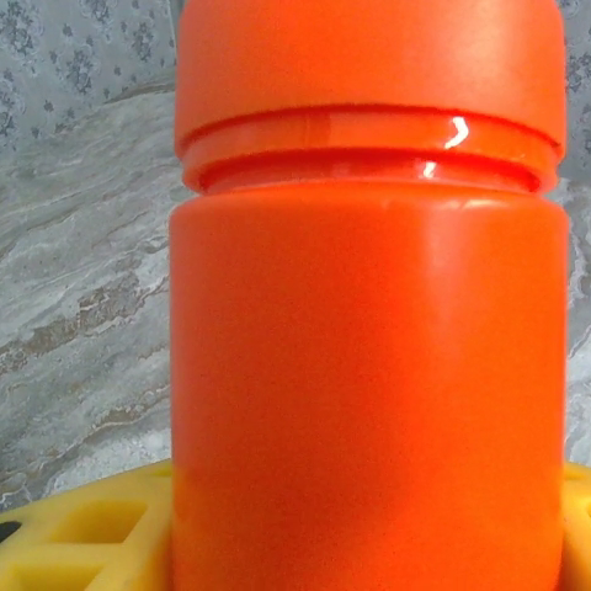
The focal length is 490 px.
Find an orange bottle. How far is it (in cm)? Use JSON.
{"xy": [367, 369], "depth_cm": 4.6}
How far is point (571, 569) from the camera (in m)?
0.056
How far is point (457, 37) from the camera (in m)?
0.045
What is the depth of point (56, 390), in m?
0.331
